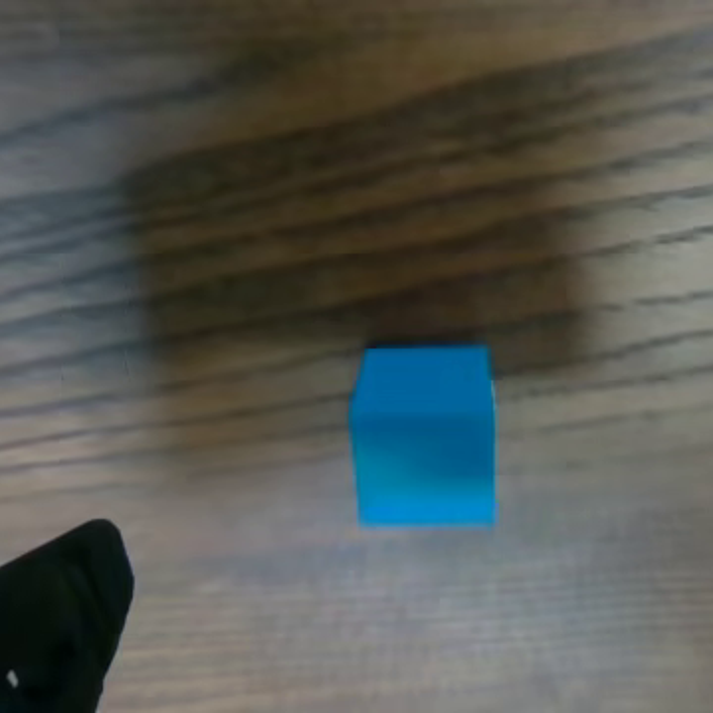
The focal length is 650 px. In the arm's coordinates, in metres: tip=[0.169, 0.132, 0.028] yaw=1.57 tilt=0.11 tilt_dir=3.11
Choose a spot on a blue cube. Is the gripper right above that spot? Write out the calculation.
Blue cube: pixel (424, 416)
Where the gripper would land: (440, 484)
Offset right in the picture ≈ -0.003 m
Offset up in the picture ≈ 0.014 m
Picture right, in the arm's axes = (cos(yaw), sin(yaw)) = (cos(1.57), sin(1.57)) = (0.001, 1.000)
Picture up, in the arm's axes = (-sin(yaw), cos(yaw)) = (-1.000, 0.001)
Move = offset right * picture right + offset up * picture up = -0.003 * (0.001, 1.000) + 0.014 * (-1.000, 0.001) = (-0.014, -0.003) m
Target = tip + move = (0.169, 0.132) + (-0.014, -0.003) = (0.155, 0.129) m
Length of the move = sqrt((-0.014)^2 + (-0.003)^2) = 0.014 m
Lined up (within 0.02 m)? 0.014 < 0.02, so yes
